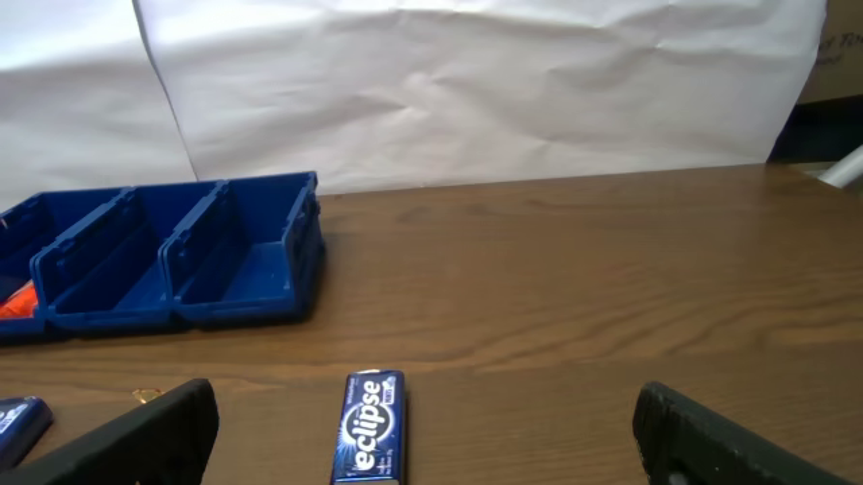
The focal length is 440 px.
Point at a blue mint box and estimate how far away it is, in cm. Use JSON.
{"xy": [372, 426], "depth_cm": 26.0}
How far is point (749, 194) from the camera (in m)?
0.551
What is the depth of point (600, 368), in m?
0.320
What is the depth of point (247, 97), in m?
0.533
